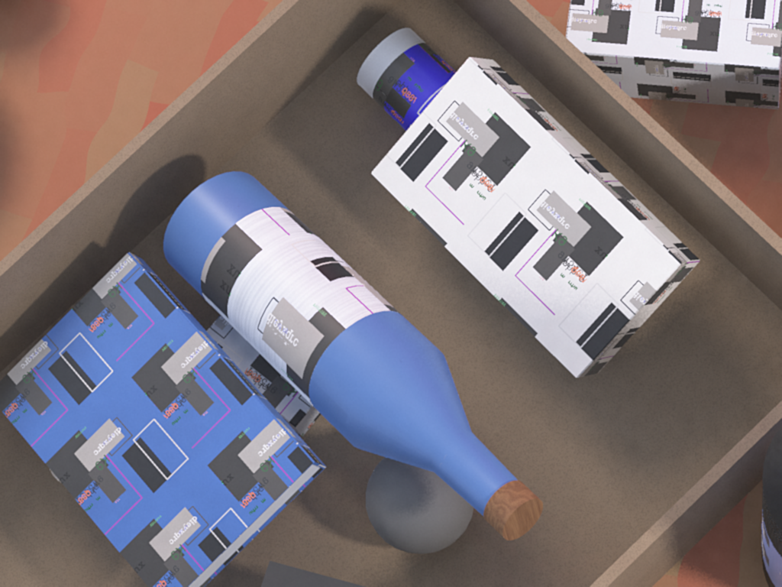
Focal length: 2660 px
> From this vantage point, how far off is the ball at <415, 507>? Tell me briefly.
About 1.59 m.
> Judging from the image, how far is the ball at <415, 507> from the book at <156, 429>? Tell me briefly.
0.17 m
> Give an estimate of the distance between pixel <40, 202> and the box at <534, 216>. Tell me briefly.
Close to 0.35 m.
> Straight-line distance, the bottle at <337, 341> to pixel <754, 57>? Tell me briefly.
The distance is about 0.32 m.
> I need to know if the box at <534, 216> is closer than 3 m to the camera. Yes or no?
Yes.
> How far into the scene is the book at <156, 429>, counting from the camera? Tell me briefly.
Maybe 1.62 m.
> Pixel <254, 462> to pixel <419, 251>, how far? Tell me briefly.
About 0.20 m.
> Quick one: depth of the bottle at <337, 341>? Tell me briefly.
I'd estimate 1.55 m.
